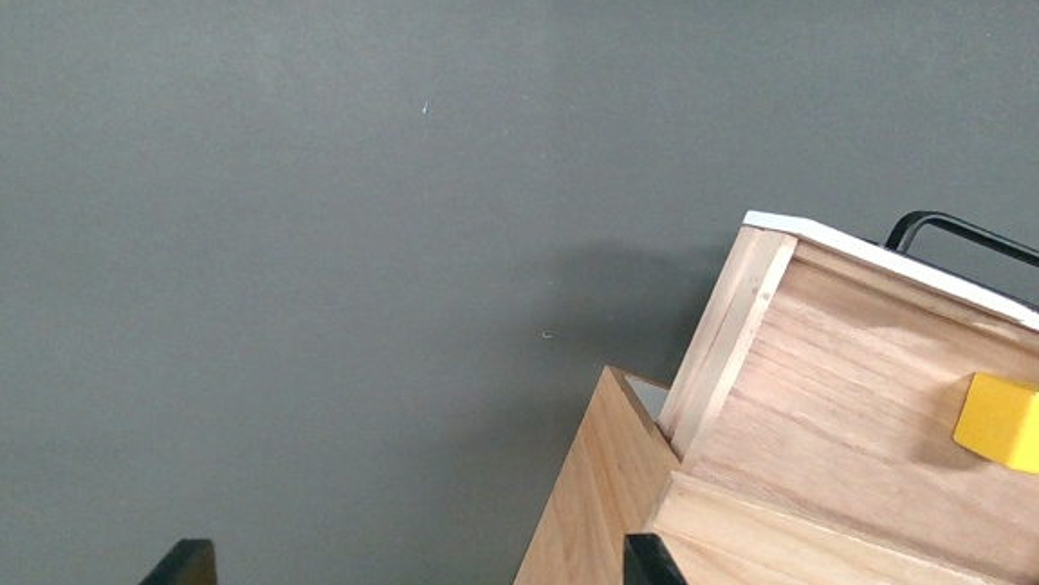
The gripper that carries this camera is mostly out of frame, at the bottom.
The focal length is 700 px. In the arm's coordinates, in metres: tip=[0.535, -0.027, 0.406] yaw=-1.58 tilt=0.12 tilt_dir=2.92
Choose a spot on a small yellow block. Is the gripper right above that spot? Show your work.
Small yellow block: pixel (996, 427)
Where the gripper would land: (467, 288)
Offset right in the picture ≈ 0.325 m
Offset up in the picture ≈ -0.065 m
Picture right, in the arm's axes = (cos(yaw), sin(yaw)) = (cos(-1.58), sin(-1.58)) = (-0.009, -1.000)
Picture up, in the arm's axes = (-sin(yaw), cos(yaw)) = (1.000, -0.009)
Move = offset right × picture right + offset up × picture up = 0.325 × (-0.009, -1.000) + (-0.065) × (1.000, -0.009) = (-0.068, -0.324) m
New position = tip + move = (0.535, -0.027) + (-0.068, -0.324) = (0.467, -0.351) m
Length of the move = √((-0.068)² + (-0.324)²) = 0.331 m
Lined up (within 0.02 m)? 0.331 ≥ 0.02, so no
